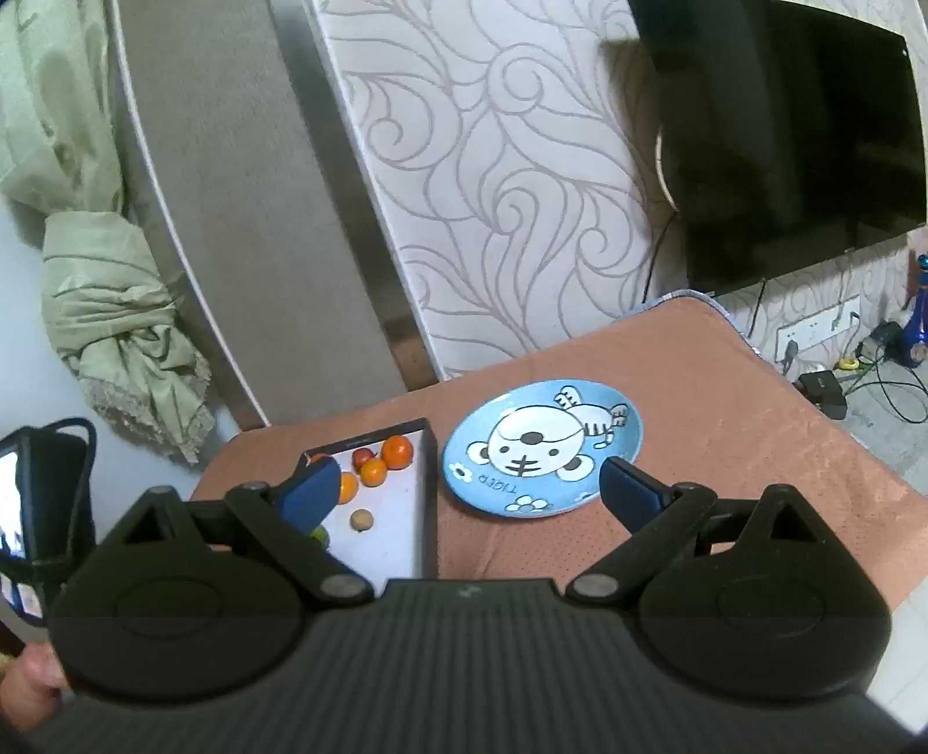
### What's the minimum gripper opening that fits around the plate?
roughly 20.4 cm

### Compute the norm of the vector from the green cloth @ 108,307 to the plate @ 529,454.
roughly 63.6 cm

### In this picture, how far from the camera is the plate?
roughly 45.2 cm

